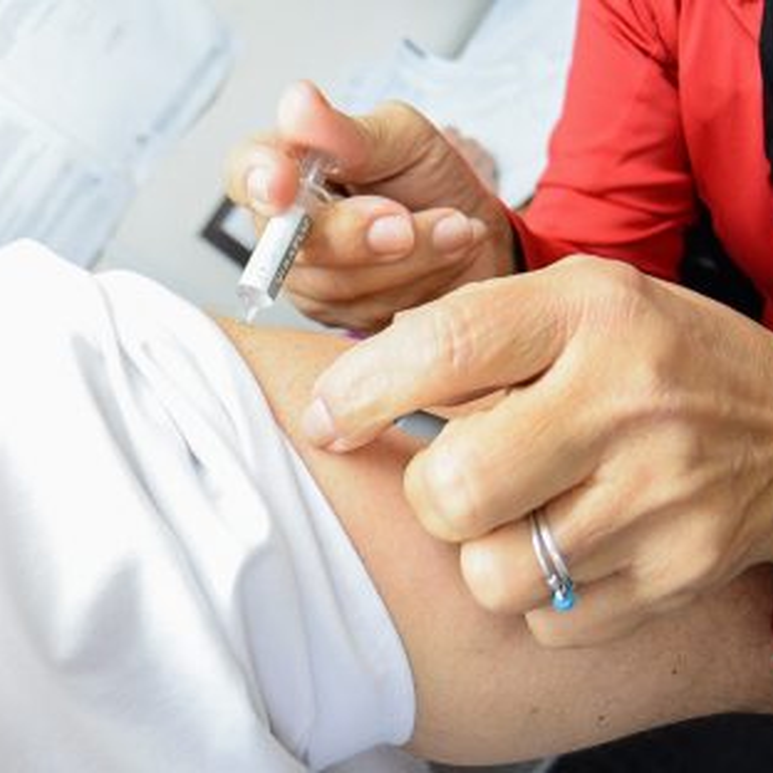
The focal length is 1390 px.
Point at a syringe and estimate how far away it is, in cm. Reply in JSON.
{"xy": [283, 239], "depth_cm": 39.3}
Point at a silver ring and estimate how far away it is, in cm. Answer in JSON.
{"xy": [551, 563], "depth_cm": 32.3}
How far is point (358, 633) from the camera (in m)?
0.357
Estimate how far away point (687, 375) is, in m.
0.324
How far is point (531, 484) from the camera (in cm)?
31.3
